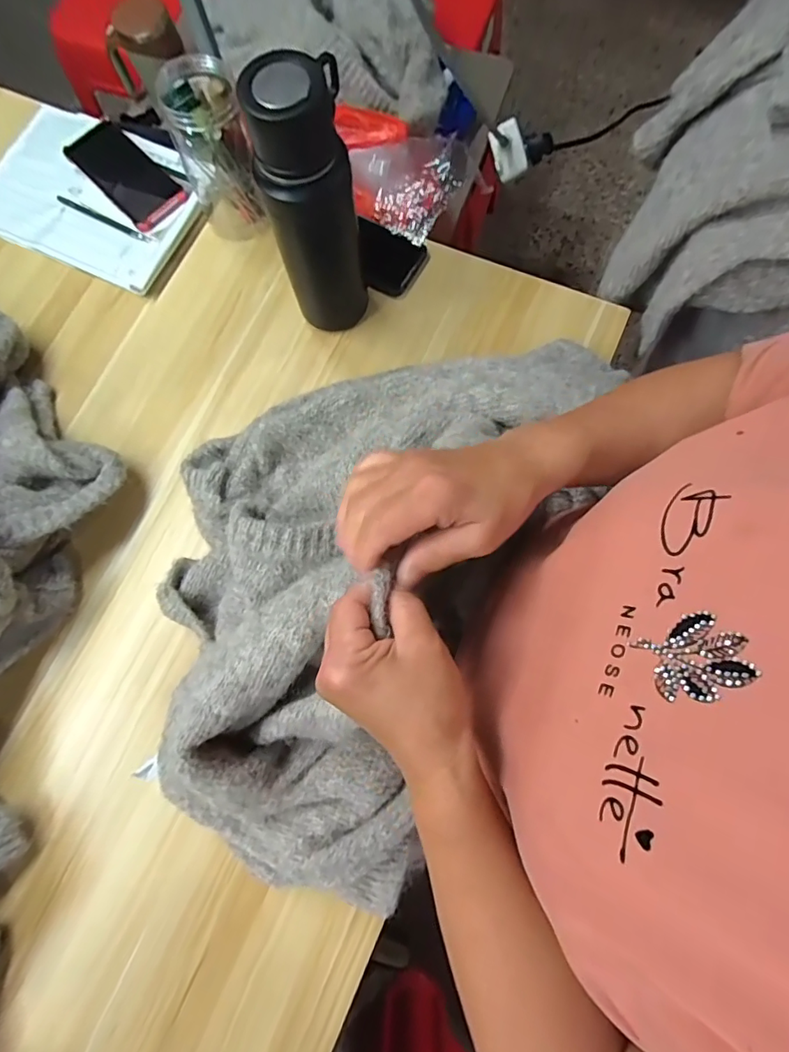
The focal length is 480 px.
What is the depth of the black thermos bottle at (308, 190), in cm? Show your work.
Edges: (282, 49), (319, 330)
Physical size parallel to the image plane ≈ 27.9 cm
Size in the image = √((319 − 282)² + (330 − 49)²) = 283 px
Depth = focal length × physical size / size in the image = 480 × 27.9 / 283 = 47.3 cm
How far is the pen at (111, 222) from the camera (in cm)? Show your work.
Edges: (56, 197), (150, 241)
Physical size parallel to the image plane ≈ 13.7 cm
Size in the image = √((150 − 56)² + (241 − 197)²) = 104 px
Depth = focal length × physical size / size in the image = 480 × 13.7 / 104 = 63.2 cm
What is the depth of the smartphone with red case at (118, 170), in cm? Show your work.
Edges: (84, 133), (168, 216)
Physical size parallel to the image plane ≈ 15.5 cm
Size in the image = √((168 − 84)² + (216 − 133)²) = 118 px
Depth = focal length × physical size / size in the image = 480 × 15.5 / 118 = 63.1 cm
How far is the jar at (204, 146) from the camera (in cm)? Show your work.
Edges: (183, 54), (237, 240)
Physical size parallel to the image plane ≈ 22.2 cm
Size in the image = √((237 − 183)² + (240 − 54)²) = 194 px
Depth = focal length × physical size / size in the image = 480 × 22.2 / 194 = 54.9 cm
